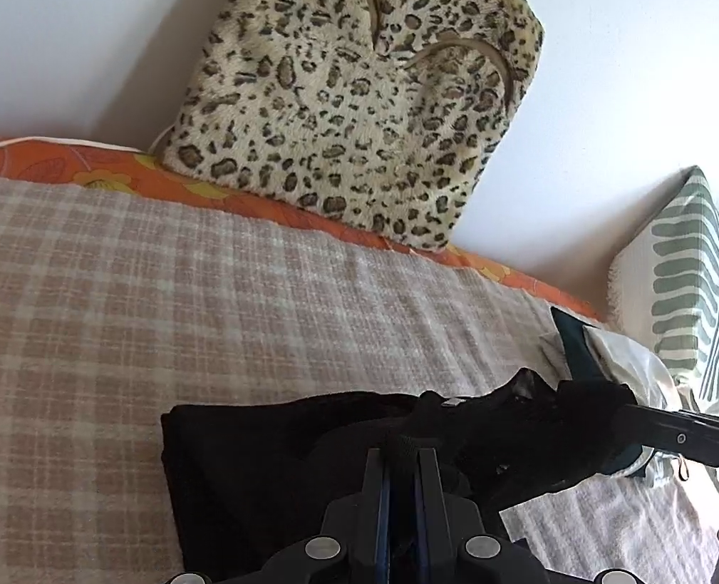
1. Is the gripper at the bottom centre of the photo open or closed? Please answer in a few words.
Closed or nearly closed
2. what's the real distance the striped pillow at column 688, row 274 to the point at column 541, row 188
In cm, please. No need to be exact. Tell me briefly.
That's roughly 40 centimeters.
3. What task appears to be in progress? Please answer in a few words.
Handling or folding black fabric
4. Answer this for the image: the point at column 495, row 140 closer to the camera than the point at column 489, row 164? (Y/N)
Y
5. How far from the camera would you say the striped pillow at column 688, row 274 is, in cm? No need to be exact. Tell me briefly.
74 centimeters.
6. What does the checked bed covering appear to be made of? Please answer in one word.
Fabric
7. Find the depth of the leopard-print cushion at column 353, row 89. In cm, please. No need to be exact. Tell me briefly.
Looks like 43 centimeters.
